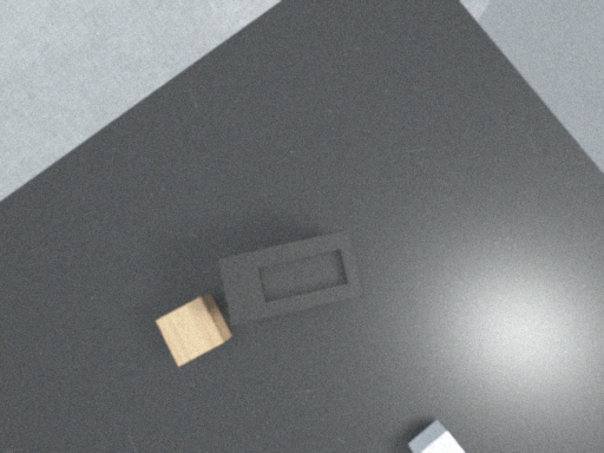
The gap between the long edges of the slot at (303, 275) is 0.7 inches.
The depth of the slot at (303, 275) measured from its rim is 0.2 inches.
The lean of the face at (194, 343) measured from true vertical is 90°.
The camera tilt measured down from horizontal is 84°.
